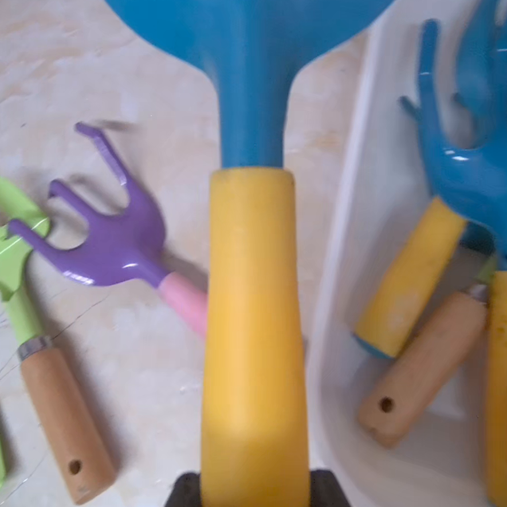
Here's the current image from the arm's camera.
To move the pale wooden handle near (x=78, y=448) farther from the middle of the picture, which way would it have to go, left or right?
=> left
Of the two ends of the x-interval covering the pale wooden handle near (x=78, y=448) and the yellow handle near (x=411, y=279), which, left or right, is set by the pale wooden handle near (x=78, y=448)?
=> left
